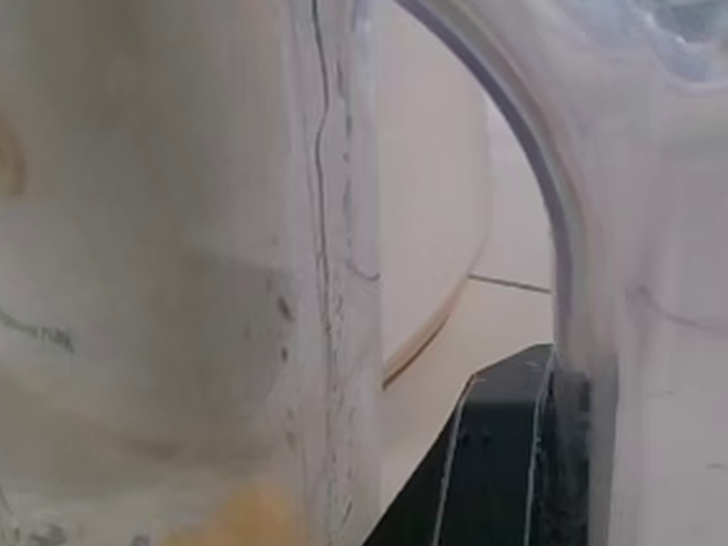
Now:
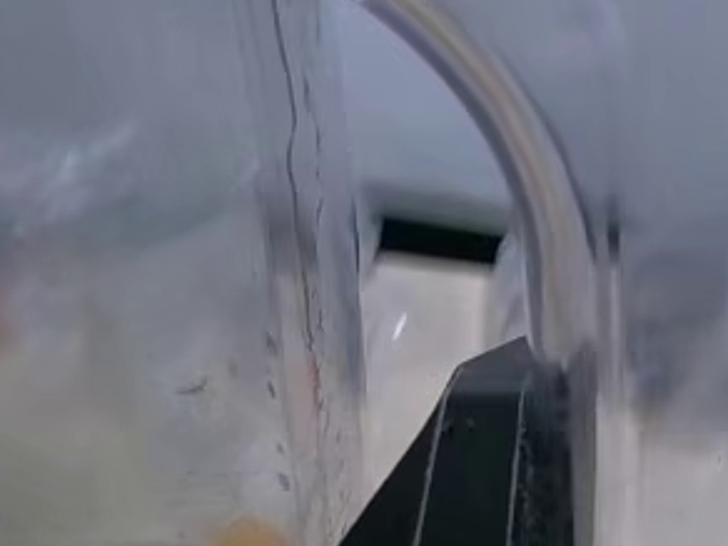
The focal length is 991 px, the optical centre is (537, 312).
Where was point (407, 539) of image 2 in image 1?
on the gripper
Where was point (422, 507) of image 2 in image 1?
on the gripper
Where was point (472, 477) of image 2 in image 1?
on the gripper
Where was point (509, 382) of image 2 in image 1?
on the gripper
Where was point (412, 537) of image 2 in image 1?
on the gripper
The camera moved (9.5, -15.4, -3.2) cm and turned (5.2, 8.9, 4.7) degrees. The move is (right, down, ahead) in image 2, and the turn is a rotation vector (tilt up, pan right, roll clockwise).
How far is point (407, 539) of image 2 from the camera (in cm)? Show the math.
Same point in image 1: it moves with the camera, so can't triangulate
Depth ≈ 6.5 cm
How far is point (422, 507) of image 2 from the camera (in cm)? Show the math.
Same point in image 1: it moves with the camera, so can't triangulate
Depth ≈ 6.7 cm
